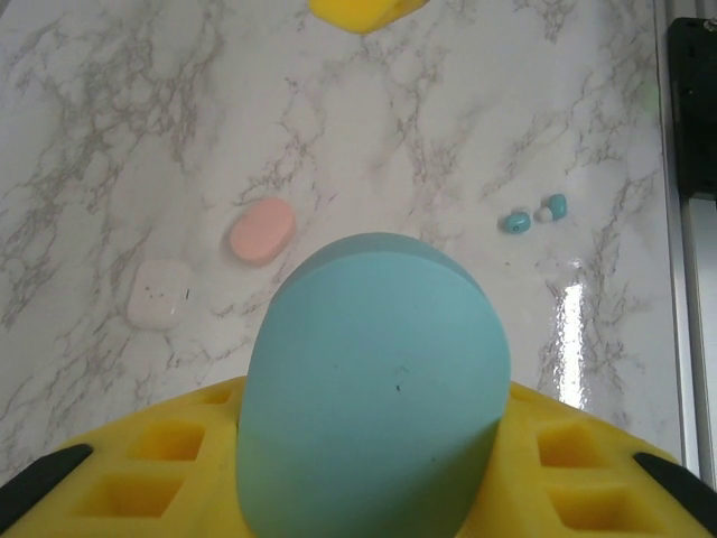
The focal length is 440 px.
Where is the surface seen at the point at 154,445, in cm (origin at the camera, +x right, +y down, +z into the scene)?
(-3.1, 2.8, 6.8)

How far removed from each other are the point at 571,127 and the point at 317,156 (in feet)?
0.784

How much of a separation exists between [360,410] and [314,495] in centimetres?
1.6

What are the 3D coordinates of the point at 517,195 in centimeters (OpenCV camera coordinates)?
(14.2, -6.4, 38.5)

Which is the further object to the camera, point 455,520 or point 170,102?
point 170,102

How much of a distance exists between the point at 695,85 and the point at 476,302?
48.0 cm

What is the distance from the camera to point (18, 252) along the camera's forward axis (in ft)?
1.277

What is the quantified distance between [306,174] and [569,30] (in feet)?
1.024

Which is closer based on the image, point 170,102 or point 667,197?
point 667,197

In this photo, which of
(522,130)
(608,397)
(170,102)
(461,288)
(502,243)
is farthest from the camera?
(170,102)

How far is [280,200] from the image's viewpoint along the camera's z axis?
0.381 metres

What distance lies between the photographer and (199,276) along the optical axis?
373 mm

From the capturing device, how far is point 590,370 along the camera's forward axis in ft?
1.084

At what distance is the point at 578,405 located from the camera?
32.2 centimetres

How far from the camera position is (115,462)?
5.9 cm

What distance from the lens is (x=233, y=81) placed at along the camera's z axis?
44.5 centimetres

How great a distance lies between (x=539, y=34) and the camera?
448mm

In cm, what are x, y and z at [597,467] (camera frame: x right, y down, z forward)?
(3.4, 2.8, 6.1)

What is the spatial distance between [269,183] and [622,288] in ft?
1.025

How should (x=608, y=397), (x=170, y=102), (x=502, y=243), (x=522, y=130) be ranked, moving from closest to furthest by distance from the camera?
(x=608, y=397) → (x=502, y=243) → (x=522, y=130) → (x=170, y=102)

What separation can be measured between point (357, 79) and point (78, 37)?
1.032 ft

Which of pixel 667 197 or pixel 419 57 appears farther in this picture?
pixel 419 57

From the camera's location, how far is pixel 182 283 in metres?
0.354
